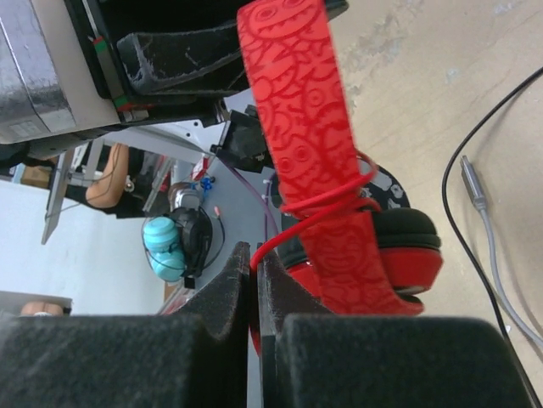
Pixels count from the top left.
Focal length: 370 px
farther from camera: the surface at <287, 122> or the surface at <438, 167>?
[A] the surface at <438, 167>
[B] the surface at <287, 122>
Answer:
[A]
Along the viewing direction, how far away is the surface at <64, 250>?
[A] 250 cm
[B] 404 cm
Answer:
[A]
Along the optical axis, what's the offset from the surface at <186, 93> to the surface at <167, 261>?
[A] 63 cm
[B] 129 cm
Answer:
[A]
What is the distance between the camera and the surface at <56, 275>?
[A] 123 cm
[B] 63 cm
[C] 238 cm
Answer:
[C]
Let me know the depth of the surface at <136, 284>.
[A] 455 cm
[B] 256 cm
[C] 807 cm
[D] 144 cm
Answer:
[B]
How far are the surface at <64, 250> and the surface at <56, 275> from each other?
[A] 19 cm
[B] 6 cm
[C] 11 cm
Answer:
[A]
